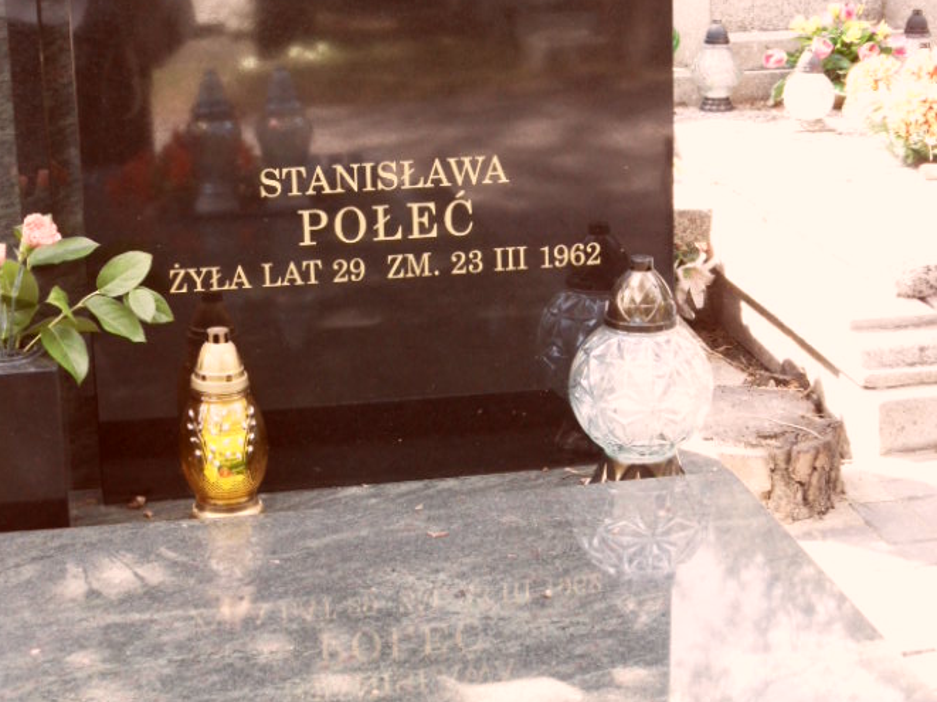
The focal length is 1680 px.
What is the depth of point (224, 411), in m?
2.102
